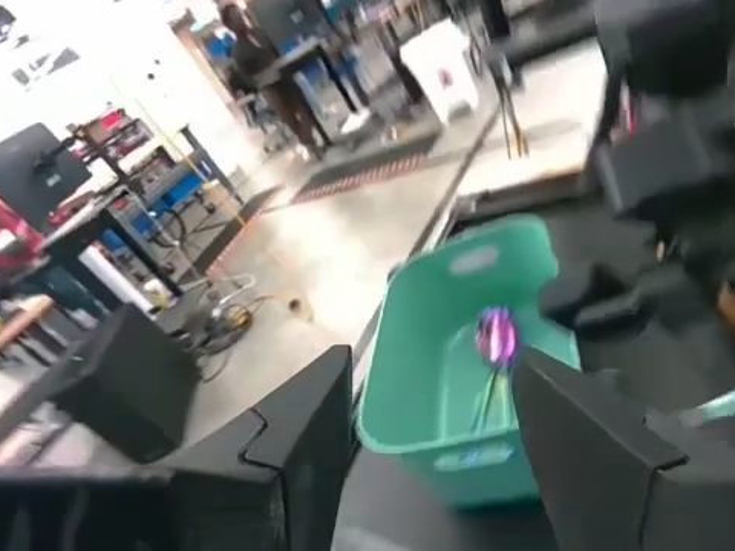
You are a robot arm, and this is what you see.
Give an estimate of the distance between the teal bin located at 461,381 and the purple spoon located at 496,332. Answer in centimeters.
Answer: 6.9 cm
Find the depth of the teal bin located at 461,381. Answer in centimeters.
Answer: 55.7 cm
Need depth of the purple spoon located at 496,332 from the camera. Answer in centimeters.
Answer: 54.7 cm
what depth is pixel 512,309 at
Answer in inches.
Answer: 23.5 in
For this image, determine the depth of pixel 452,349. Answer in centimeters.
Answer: 60.3 cm
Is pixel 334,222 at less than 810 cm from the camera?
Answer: Yes
